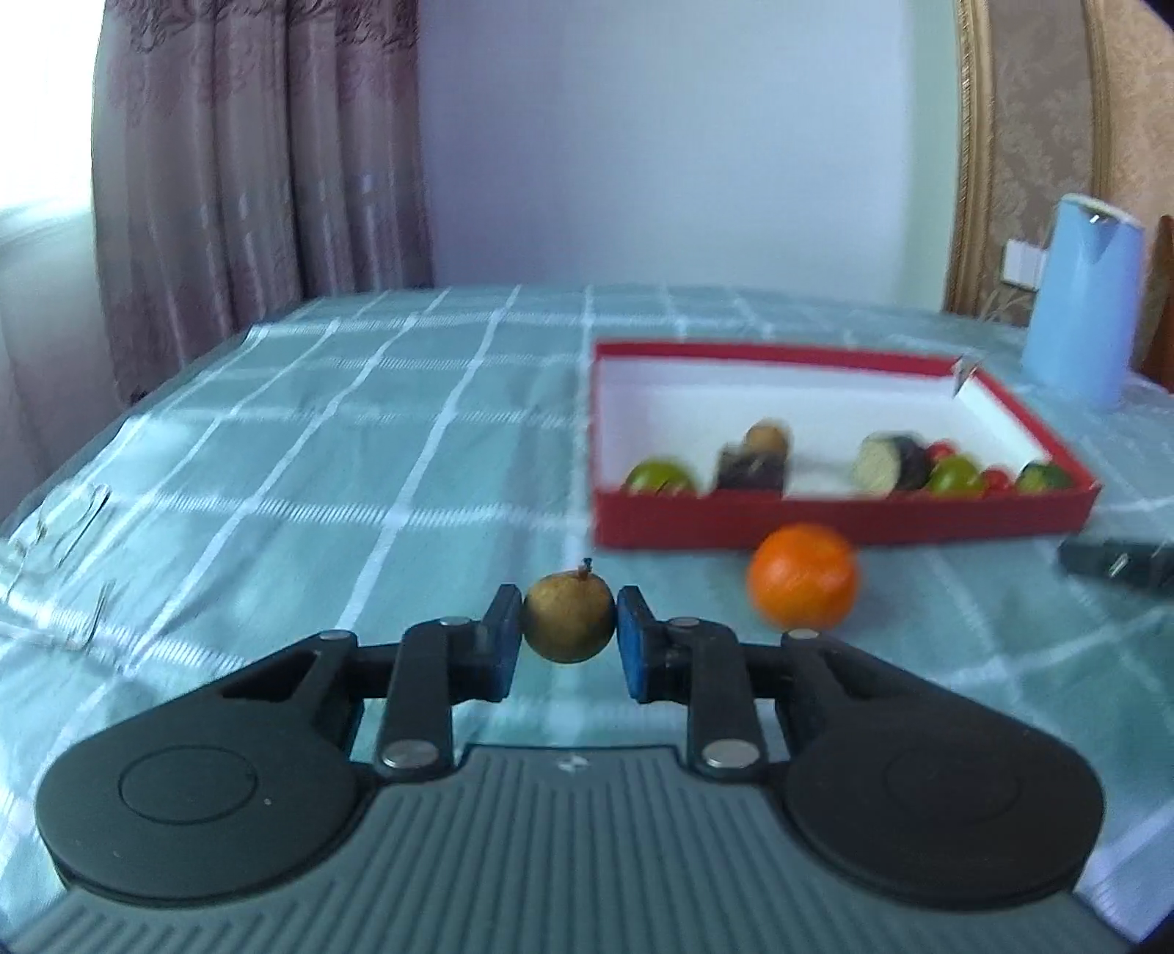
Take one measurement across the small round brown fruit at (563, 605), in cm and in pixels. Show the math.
Real size ≈ 2.5 cm
Opposite edges: (550, 575), (587, 659)
Apparent size = sqrt((587 - 550)^2 + (659 - 575)^2) = 92 px
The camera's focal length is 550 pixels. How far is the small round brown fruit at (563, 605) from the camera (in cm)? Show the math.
Depth = focal length * real size / apparent size = 550 * 2.5 / 92 = 14.9 cm
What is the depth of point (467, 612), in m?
0.204
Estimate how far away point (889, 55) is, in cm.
73.7
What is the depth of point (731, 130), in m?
0.945
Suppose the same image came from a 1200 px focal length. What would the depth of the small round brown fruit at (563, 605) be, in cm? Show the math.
Depth = focal length * real size / apparent size = 1200 * 2.5 / 92 = 32.6 cm
